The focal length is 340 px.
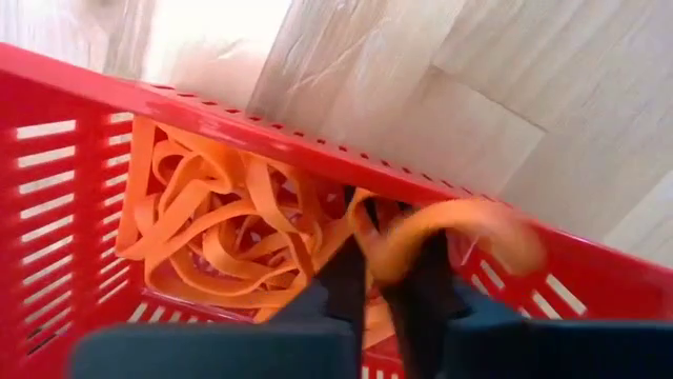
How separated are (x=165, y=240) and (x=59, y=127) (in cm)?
4.1

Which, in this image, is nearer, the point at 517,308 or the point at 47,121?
the point at 47,121

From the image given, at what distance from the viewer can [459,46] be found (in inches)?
4.14

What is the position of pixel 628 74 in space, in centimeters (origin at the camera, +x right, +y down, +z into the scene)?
(9.1, -3.7, 10.7)

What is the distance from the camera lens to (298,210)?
10.3 centimetres

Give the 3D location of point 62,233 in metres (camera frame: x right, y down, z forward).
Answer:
(-0.078, 0.011, 0.095)

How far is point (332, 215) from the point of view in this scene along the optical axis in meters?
0.111

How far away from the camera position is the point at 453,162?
11.9 cm

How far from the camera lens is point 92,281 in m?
0.115

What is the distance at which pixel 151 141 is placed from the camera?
106 millimetres

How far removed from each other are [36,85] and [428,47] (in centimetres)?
10.0

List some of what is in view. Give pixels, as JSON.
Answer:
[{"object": "orange band", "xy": [454, 214]}]

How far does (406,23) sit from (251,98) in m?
0.054

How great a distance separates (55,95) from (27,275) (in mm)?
50

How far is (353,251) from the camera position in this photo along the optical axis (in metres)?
0.089

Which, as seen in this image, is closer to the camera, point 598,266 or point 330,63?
point 598,266

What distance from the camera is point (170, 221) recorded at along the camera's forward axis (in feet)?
0.331

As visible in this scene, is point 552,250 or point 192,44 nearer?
point 552,250
